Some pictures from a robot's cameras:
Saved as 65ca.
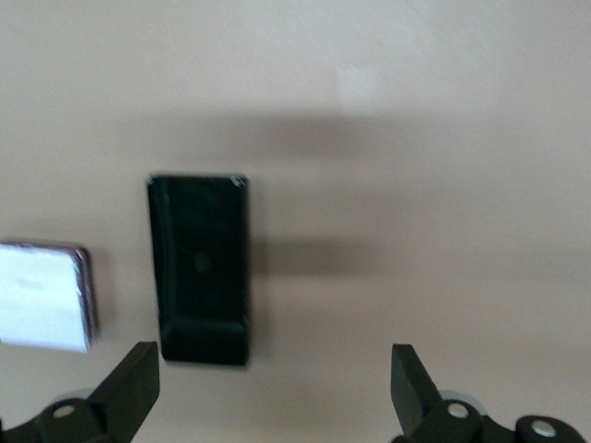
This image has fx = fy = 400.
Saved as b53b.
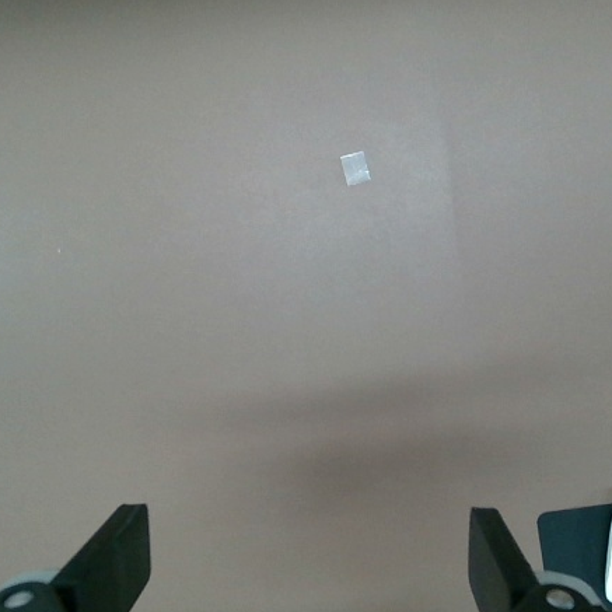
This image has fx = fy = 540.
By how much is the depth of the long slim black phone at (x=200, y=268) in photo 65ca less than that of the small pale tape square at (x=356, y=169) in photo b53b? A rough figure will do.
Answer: 25 centimeters
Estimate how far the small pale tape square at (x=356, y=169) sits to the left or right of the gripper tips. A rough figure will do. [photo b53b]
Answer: Right: 2 centimeters
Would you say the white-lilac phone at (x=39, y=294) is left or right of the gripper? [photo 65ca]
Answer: Left
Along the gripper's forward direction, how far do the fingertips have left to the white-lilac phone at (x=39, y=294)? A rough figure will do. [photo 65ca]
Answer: Approximately 14 centimeters
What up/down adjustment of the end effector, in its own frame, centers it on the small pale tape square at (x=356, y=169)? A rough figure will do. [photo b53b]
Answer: Up: 17 centimeters
